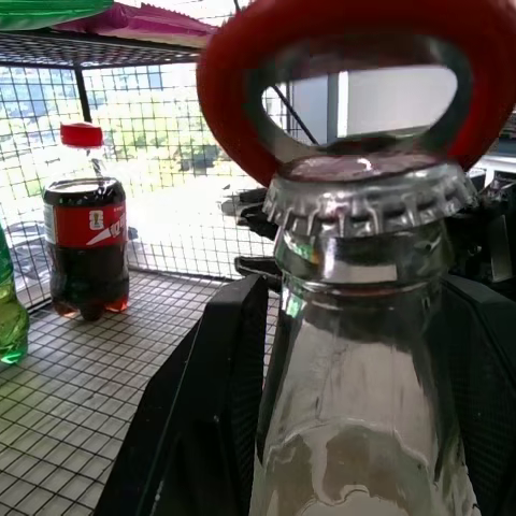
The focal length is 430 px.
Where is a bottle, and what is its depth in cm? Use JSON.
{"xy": [86, 231], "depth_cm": 32.7}
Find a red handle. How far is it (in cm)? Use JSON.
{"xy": [485, 29], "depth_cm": 6.3}
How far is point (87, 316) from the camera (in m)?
0.35
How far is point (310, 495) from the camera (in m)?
0.09
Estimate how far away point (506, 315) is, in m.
0.08
